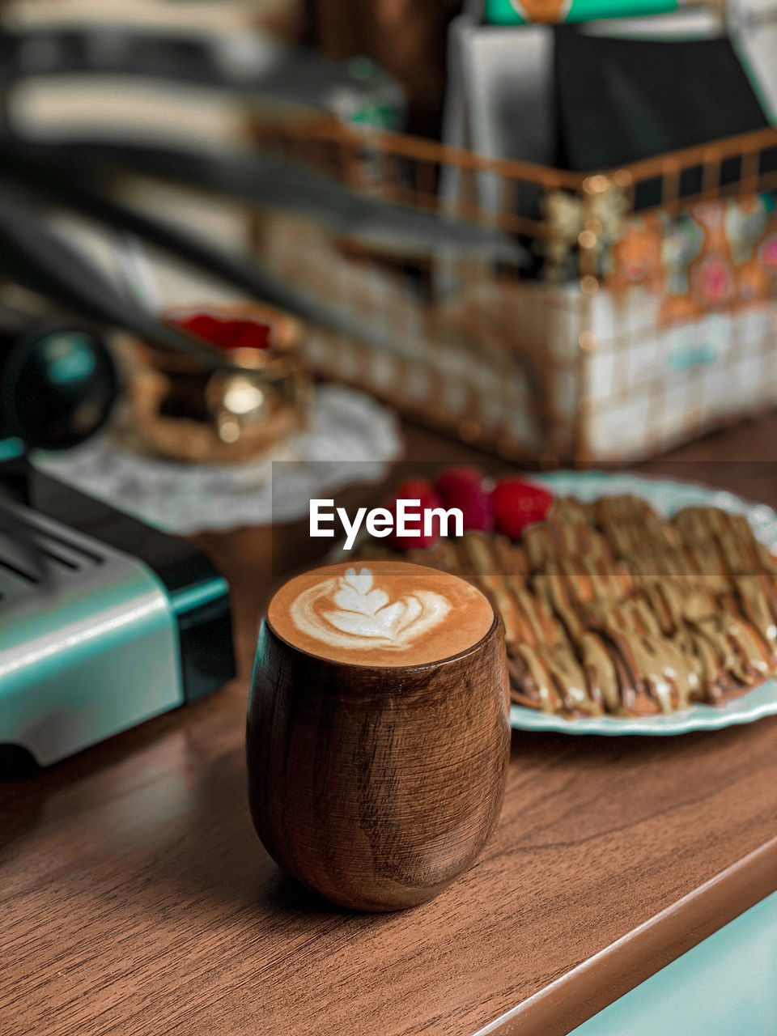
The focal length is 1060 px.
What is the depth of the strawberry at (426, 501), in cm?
66.1
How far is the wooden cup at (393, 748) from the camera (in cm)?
36.8
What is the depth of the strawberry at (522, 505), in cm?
65.5
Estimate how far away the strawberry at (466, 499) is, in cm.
66.6
